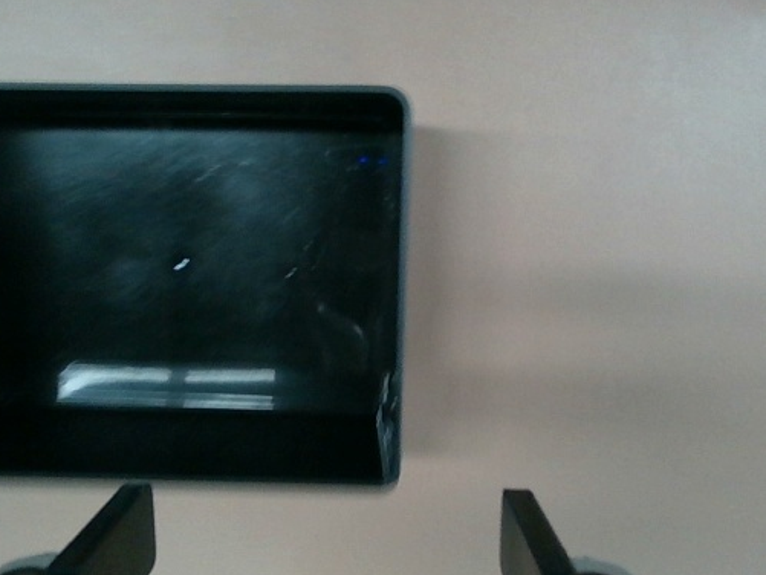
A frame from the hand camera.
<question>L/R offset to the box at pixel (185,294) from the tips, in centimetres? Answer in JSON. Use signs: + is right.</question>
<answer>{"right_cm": -12.5}</answer>
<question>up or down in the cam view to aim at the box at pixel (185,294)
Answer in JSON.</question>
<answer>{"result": "up"}</answer>
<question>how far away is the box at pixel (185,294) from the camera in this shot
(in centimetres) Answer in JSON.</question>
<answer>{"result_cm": 43.8}</answer>
